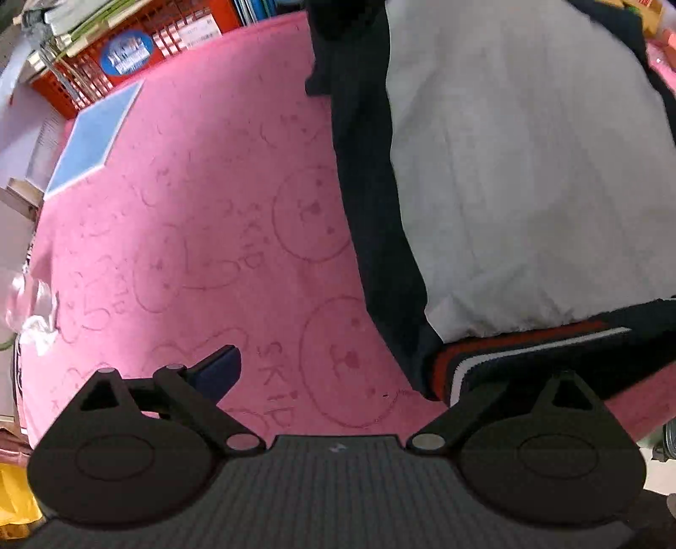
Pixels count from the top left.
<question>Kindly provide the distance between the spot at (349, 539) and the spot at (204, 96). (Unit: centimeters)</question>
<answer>I get 43 cm.</answer>
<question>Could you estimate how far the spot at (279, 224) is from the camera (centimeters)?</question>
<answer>Maybe 24 cm.</answer>
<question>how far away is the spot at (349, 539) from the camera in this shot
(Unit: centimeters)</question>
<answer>Looks like 4 cm.</answer>
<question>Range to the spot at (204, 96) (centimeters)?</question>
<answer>The camera is 32 cm from the spot at (204, 96).</answer>
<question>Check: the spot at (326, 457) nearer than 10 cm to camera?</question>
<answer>Yep</answer>
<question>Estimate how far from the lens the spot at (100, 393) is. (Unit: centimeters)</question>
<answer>8 cm or so.</answer>
